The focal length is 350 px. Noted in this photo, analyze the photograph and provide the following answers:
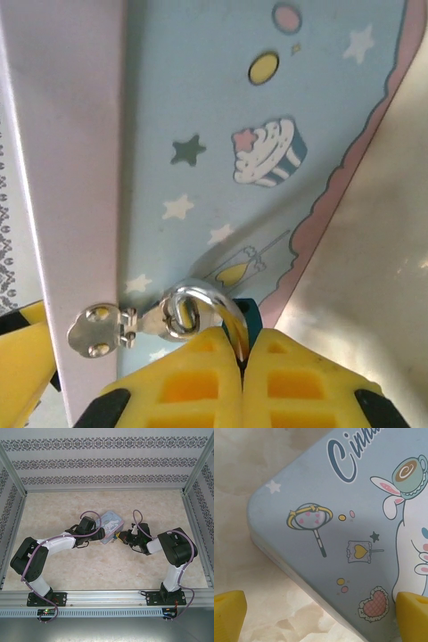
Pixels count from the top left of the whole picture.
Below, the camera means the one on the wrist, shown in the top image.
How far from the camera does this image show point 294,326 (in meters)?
0.12

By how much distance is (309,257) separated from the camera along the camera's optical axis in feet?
0.36

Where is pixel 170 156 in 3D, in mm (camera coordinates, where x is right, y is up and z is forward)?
(-8, 11, 66)

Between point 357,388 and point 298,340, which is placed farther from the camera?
point 298,340

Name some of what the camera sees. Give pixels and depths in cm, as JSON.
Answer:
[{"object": "tiny teal-bodied metal padlock", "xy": [250, 314], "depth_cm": 9.5}]

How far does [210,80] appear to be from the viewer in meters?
0.06

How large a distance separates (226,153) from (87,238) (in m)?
0.03

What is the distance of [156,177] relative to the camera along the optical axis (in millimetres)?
68

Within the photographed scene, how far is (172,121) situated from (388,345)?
0.07 meters

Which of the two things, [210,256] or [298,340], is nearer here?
[210,256]

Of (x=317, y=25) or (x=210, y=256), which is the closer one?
(x=317, y=25)

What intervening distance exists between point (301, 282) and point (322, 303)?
1.1 cm

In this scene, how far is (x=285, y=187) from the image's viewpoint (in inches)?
3.28

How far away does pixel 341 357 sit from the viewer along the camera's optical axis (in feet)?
0.33

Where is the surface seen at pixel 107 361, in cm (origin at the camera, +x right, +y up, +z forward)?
(-3.1, -4.3, 10.4)

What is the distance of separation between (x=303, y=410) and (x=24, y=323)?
0.23 meters

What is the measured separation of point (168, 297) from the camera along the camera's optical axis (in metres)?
0.09

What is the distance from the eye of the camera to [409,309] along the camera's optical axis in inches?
3.06
